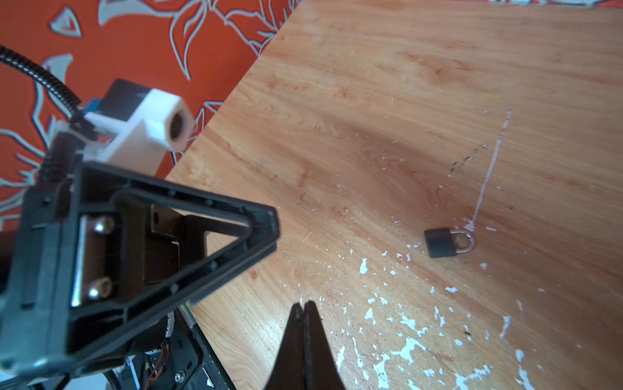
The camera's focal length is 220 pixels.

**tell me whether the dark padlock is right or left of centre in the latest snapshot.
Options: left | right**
right

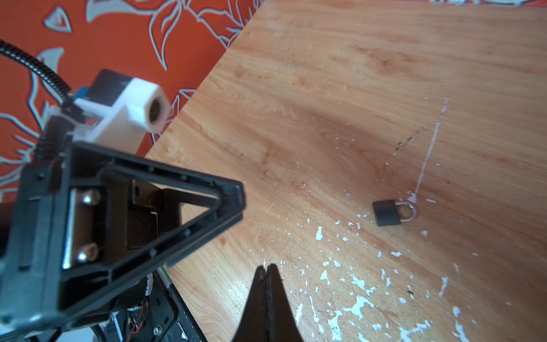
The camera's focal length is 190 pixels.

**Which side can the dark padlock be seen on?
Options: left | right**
right

